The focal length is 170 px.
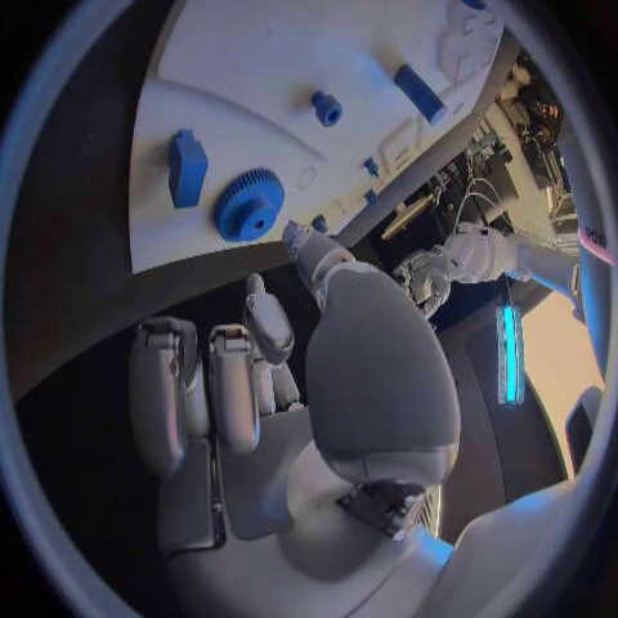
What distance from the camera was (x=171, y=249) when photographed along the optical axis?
11.2cm

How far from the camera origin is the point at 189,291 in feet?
0.63

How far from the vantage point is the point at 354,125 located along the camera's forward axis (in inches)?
4.39

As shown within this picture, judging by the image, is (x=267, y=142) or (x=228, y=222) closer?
(x=267, y=142)

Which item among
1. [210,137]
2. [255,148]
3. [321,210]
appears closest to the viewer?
[210,137]

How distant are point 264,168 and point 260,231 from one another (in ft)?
0.14

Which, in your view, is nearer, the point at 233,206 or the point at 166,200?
the point at 166,200

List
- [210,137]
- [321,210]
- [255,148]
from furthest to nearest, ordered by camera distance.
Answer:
[321,210]
[255,148]
[210,137]

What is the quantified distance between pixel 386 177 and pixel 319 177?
0.18 metres

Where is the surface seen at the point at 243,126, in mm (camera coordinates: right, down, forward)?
(-33, -79, 71)

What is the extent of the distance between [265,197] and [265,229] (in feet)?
0.08

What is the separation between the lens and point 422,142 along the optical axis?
0.19 meters

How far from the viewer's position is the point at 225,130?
6.8 cm

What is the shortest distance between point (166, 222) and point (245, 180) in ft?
0.19

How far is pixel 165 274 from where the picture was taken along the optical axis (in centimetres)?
13.7

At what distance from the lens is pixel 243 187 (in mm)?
101

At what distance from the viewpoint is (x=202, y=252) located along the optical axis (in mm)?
146

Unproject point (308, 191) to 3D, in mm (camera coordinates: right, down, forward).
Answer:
(5, -103, 174)

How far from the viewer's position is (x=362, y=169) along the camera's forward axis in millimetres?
197

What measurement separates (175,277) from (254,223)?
0.10m

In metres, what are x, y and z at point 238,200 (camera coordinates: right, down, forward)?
(-0.045, -0.060, 0.106)

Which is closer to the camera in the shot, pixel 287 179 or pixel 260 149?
pixel 260 149

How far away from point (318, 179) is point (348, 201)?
123 millimetres
